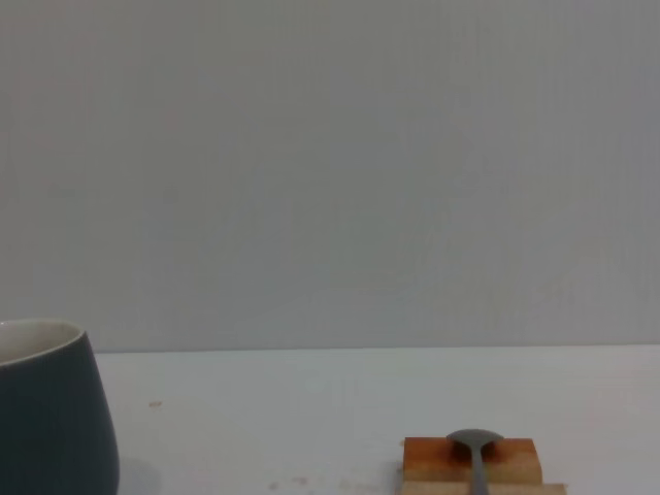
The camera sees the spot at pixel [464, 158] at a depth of 47 centimetres.
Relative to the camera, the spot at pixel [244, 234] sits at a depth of 50 centimetres.
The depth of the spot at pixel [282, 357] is 51 centimetres.
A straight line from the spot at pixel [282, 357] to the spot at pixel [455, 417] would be 17 centimetres long.
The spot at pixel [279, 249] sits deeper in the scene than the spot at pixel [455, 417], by 12 centimetres.
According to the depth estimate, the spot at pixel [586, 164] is 46 centimetres from the camera.
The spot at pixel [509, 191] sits 47 centimetres from the camera.
